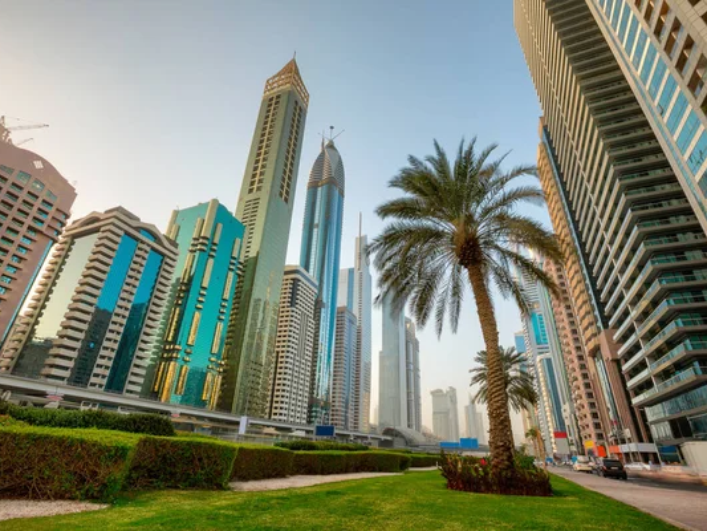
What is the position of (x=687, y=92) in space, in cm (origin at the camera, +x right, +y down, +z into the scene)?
(2956, -1532, 3264)

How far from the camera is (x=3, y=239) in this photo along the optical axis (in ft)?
233

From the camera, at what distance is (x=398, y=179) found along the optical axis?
17830 millimetres

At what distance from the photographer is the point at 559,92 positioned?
7987 cm

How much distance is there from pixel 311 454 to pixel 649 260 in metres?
58.9

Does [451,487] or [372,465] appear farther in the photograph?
[372,465]

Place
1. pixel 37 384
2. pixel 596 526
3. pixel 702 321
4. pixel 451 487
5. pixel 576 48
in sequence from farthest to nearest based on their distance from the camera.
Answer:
pixel 576 48 > pixel 37 384 > pixel 702 321 > pixel 451 487 > pixel 596 526

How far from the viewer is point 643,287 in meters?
56.4

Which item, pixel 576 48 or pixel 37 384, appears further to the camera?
pixel 576 48

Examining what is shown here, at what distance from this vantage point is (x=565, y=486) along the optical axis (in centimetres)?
1680

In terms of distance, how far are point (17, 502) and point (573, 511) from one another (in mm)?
11007

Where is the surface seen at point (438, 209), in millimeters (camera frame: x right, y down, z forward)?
(3977, -2647, 17069)

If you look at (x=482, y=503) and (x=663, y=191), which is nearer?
(x=482, y=503)

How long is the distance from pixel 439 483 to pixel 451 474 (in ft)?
5.40

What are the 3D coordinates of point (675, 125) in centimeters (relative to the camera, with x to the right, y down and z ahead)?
(3320, -1443, 3800)

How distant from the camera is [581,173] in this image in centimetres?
7497

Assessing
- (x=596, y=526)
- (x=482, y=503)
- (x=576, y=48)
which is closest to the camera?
(x=596, y=526)

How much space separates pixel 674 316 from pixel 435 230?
53357 millimetres

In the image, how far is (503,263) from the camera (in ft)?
57.7

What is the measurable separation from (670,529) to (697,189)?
1760 inches

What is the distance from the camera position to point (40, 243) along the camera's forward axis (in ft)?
254

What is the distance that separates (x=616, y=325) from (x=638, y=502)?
73943 mm

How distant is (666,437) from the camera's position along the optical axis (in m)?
56.7
